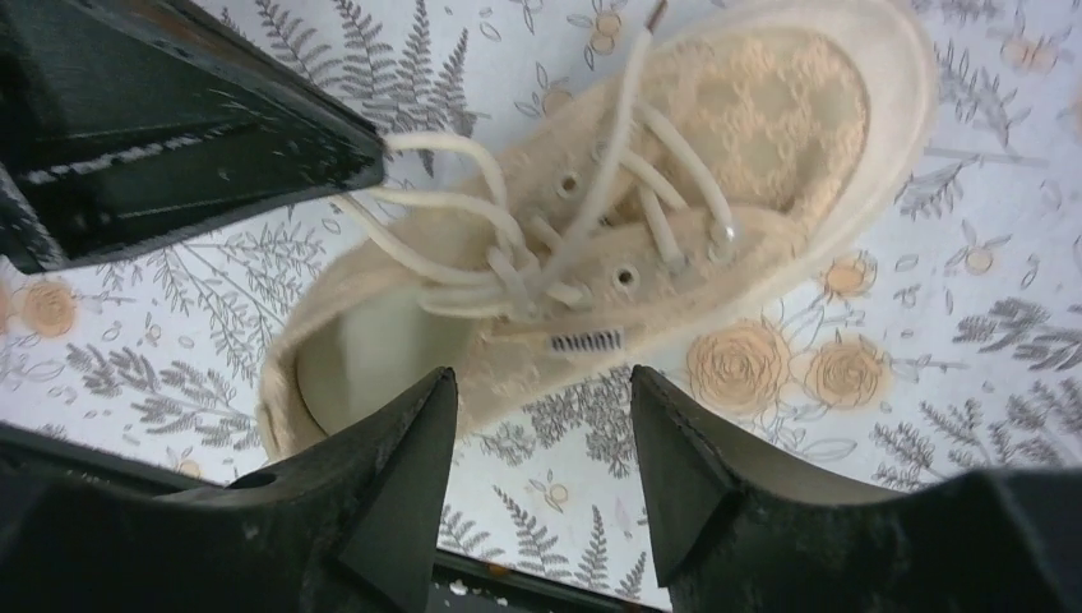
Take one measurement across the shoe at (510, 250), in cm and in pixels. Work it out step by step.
Actual size ≈ 21.5 cm
Opposite edges: (266, 366), (932, 52)
Apparent size = √((932 − 266)² + (366 − 52)²) = 736 px
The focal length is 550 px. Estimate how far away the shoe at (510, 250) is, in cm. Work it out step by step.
Distance = focal length × actual size / apparent size = 550 × 21.5 / 736 = 16.1 cm
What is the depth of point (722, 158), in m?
0.19
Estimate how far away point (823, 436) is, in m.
0.22
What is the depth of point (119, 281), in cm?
25.6
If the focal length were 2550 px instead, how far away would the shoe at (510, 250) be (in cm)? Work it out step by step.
Distance = focal length × actual size / apparent size = 2550 × 21.5 / 736 = 74.5 cm
